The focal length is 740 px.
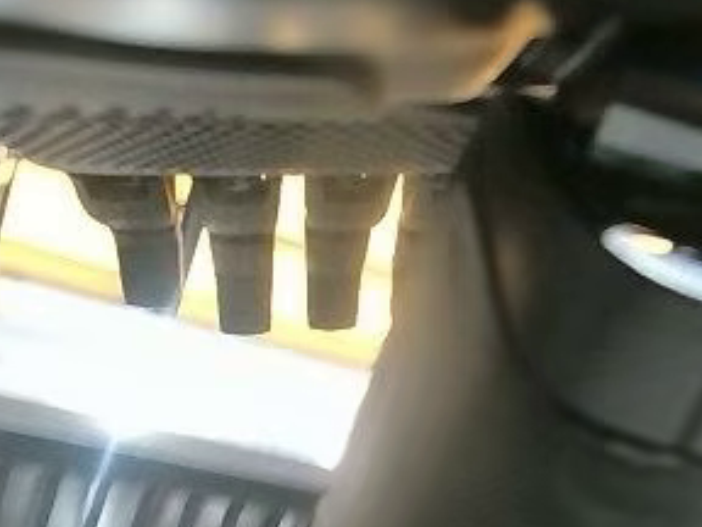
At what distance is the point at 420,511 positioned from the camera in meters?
0.062

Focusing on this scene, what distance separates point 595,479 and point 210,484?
29.0cm

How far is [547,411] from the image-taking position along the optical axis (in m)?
0.055

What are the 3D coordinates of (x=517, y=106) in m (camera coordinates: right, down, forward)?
(0.013, -0.012, 0.063)

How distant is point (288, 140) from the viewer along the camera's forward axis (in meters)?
0.078

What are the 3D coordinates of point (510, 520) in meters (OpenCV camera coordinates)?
(0.013, 0.021, 0.058)

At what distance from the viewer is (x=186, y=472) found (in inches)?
12.47

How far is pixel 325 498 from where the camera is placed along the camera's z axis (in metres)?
0.074

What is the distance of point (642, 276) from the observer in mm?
50

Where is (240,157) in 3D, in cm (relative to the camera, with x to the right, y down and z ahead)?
(-1.2, -1.1, 8.2)

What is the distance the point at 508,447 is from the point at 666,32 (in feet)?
0.107

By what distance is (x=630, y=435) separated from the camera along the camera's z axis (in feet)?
0.174

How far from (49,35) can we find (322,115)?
2.4cm

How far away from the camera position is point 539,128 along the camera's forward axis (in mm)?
60

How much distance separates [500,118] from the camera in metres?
0.063

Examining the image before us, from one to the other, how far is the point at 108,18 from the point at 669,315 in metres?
0.045
